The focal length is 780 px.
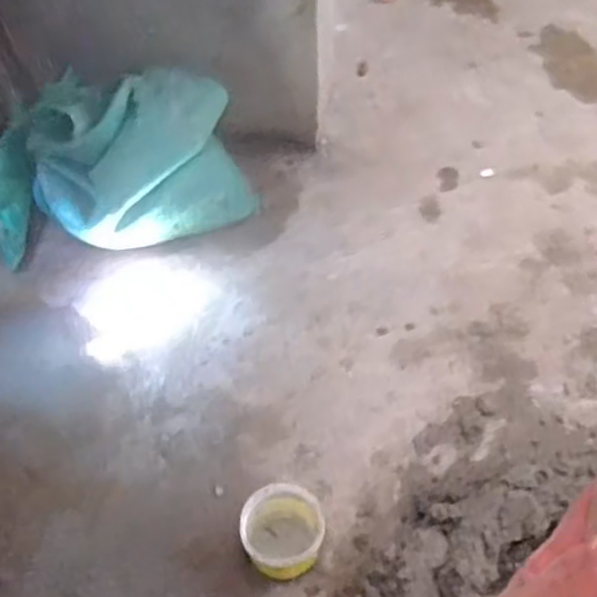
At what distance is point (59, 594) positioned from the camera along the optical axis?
2.505 ft

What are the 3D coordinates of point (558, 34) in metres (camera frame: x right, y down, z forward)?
(0.439, -0.443, 1.364)

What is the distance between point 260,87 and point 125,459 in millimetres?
557

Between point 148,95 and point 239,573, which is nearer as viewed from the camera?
point 239,573

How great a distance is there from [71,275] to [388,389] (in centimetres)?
43.7

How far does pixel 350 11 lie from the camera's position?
138.5cm

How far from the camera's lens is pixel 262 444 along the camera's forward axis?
867mm

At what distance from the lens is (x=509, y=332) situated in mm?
946

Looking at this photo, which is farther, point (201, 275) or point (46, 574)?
point (201, 275)

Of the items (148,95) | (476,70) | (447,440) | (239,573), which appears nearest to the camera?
(239,573)

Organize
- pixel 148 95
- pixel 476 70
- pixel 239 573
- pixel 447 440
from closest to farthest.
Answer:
pixel 239 573, pixel 447 440, pixel 148 95, pixel 476 70

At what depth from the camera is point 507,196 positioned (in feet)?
3.58

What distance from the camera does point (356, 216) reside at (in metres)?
1.10

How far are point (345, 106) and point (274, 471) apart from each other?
62.3 centimetres

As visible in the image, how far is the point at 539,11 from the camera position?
1.39 meters

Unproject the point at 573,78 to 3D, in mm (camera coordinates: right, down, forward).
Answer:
(442, -351, 1294)

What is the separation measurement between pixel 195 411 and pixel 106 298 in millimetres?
215

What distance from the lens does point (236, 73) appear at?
1.12 m

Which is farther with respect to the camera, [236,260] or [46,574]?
[236,260]

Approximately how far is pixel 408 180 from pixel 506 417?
15.94 inches

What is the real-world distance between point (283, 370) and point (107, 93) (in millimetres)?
387

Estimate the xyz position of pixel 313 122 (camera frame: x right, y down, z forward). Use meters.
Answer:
(0.021, -0.242, 1.115)

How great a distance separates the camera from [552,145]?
117.2cm
